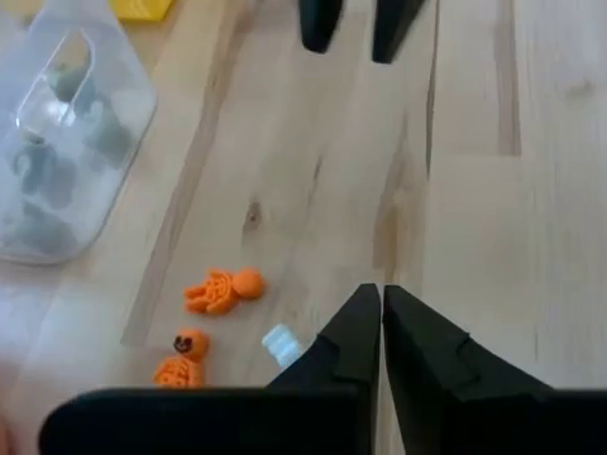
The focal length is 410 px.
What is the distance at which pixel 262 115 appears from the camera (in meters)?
0.235

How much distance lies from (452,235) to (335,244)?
53 mm

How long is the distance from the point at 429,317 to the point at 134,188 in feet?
0.636

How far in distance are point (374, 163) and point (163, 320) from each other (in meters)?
0.125

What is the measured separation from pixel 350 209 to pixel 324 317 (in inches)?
2.12

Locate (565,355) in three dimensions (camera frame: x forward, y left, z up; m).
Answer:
(0.148, -0.102, -0.050)

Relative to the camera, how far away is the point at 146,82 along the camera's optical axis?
0.247 metres

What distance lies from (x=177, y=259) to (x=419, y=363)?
158 millimetres

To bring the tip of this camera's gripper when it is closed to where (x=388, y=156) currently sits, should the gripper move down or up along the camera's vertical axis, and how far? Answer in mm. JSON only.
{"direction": "up", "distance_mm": 56}

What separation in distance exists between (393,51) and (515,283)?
113 mm

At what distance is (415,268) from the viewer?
0.581ft

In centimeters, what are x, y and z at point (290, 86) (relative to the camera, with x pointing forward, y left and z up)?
(24.1, 0.7, 8.2)

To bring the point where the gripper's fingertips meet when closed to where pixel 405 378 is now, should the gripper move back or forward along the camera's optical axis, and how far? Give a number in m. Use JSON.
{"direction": "back", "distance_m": 0.028}

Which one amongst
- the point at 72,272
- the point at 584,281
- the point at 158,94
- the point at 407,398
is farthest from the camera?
the point at 158,94

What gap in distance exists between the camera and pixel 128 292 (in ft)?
0.667

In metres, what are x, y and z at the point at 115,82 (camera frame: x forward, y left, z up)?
(0.221, 0.096, 0.074)

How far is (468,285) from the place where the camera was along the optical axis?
0.169 meters

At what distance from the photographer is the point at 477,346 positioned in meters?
0.069

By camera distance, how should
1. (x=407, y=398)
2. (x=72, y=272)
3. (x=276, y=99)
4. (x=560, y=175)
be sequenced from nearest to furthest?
1. (x=407, y=398)
2. (x=560, y=175)
3. (x=72, y=272)
4. (x=276, y=99)

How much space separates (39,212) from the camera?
0.618ft

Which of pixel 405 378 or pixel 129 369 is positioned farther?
pixel 129 369

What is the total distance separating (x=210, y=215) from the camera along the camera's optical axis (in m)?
0.213

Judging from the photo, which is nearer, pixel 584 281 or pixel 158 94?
pixel 584 281

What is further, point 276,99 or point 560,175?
point 276,99

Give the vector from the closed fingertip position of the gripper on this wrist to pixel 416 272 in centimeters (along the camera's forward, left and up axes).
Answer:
(6.9, -2.9, 0.0)

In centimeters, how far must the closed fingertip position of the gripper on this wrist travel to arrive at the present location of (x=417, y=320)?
2.7

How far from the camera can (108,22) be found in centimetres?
20.8
